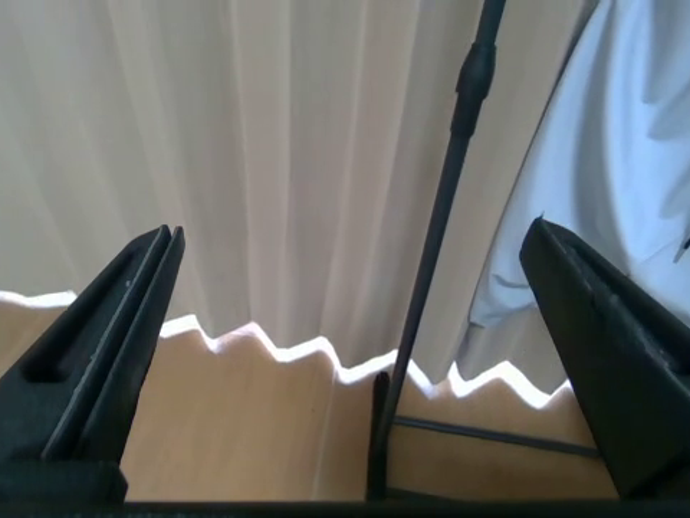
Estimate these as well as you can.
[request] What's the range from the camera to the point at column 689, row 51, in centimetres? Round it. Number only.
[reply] 58
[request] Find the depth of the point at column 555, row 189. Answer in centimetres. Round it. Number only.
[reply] 76
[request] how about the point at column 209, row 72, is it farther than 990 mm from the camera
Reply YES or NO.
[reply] NO
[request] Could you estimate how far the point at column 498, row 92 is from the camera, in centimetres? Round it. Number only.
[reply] 74
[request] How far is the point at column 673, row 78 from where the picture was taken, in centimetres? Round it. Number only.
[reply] 60
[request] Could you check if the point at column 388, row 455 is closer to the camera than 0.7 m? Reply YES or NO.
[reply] NO
